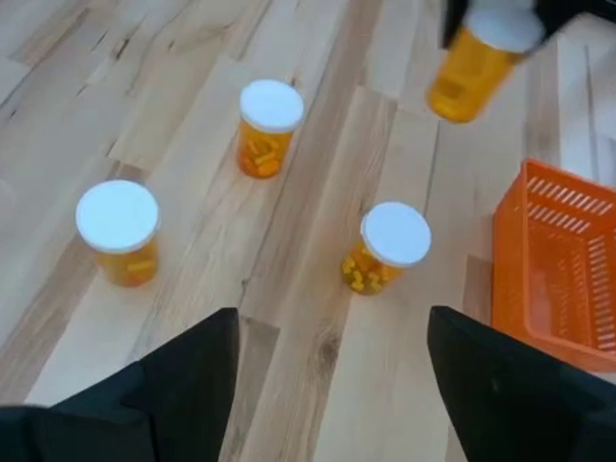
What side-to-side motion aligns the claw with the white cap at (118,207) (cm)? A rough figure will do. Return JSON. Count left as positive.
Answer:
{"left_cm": 11}
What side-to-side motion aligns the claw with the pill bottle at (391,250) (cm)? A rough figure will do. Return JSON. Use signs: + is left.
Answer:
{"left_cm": -5}
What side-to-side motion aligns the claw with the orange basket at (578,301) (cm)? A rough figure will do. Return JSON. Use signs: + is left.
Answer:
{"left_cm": -23}
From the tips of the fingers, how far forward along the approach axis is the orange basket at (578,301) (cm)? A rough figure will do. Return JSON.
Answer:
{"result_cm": 24}
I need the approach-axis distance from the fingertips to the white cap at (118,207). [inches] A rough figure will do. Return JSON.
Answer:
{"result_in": 6}
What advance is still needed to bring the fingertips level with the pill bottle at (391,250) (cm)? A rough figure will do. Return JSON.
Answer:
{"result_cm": 16}
